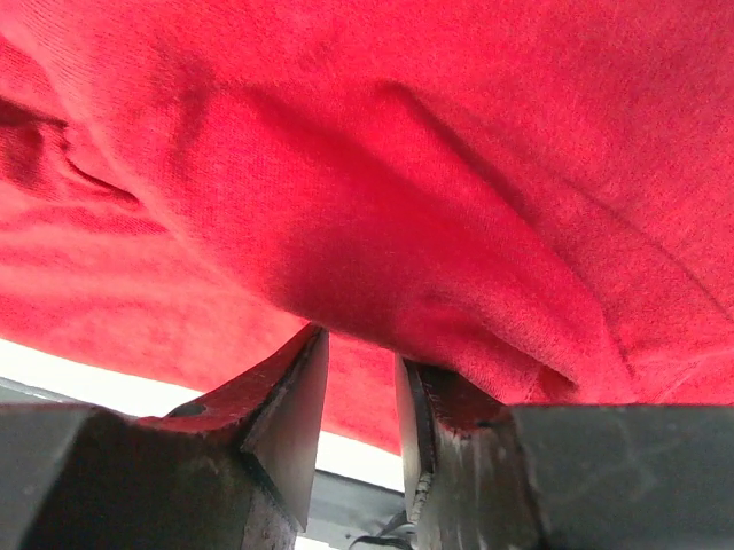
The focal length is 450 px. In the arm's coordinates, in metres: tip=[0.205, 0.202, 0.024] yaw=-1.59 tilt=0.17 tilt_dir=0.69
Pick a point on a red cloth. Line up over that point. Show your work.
Red cloth: at (483, 188)
Where the gripper would land: (362, 315)
Gap right in the picture ≈ 0.032 m
Gap up in the picture ≈ 0.056 m
Picture right, in the arm's axes = (cos(yaw), sin(yaw)) = (cos(-1.59), sin(-1.59)) = (-0.019, -1.000)
Picture up, in the arm's axes = (-sin(yaw), cos(yaw)) = (1.000, -0.019)
Move = gap right × picture right + gap up × picture up = 0.032 × (-0.019, -1.000) + 0.056 × (1.000, -0.019) = (0.055, -0.033) m
New position = tip + move = (0.205, 0.202) + (0.055, -0.033) = (0.260, 0.169) m
Length of the move = √(0.055² + (-0.033)²) = 0.064 m
Lined up before moving (within 0.02 m)? 0.064 ≥ 0.02, so no
